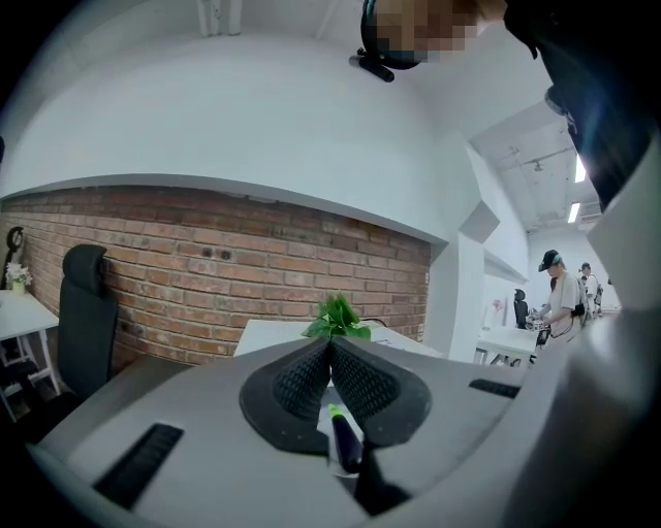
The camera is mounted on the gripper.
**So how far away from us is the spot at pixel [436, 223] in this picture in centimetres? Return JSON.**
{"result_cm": 71.6}

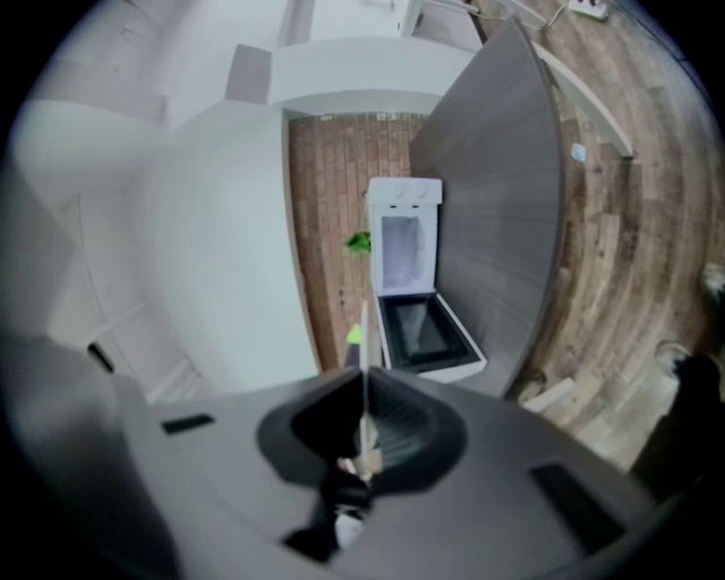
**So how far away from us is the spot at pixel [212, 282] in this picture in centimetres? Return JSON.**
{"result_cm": 87.9}

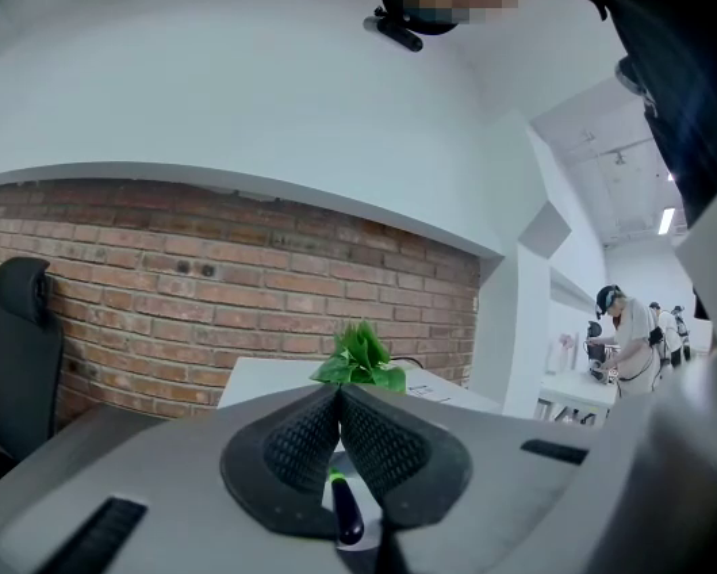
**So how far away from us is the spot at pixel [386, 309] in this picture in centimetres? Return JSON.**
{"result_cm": 67.3}

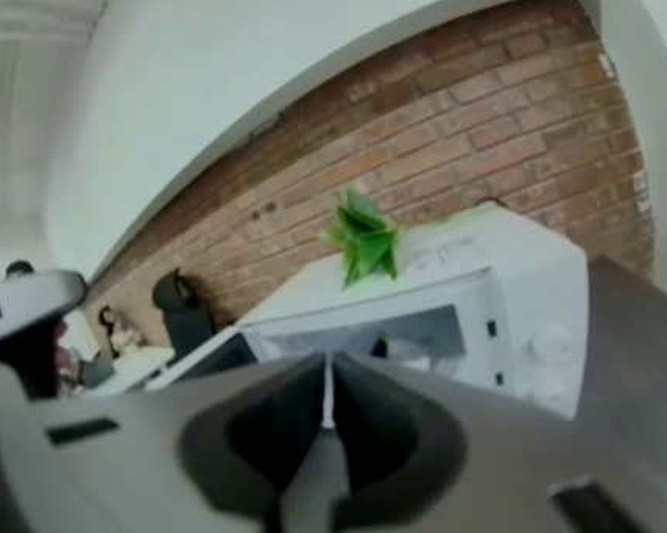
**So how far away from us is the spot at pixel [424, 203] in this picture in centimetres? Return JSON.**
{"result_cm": 53.9}

